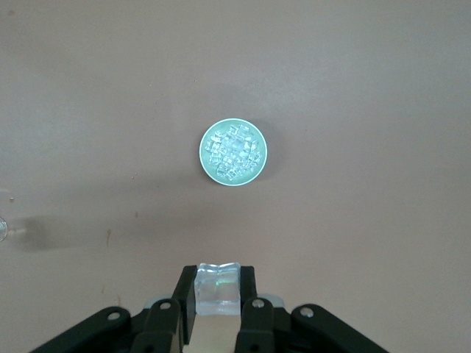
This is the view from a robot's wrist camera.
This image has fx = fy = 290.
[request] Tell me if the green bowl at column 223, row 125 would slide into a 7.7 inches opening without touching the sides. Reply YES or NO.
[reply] YES
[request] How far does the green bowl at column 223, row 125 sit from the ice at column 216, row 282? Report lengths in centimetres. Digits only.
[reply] 45.1
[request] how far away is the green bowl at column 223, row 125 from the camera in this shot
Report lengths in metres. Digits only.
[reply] 0.572
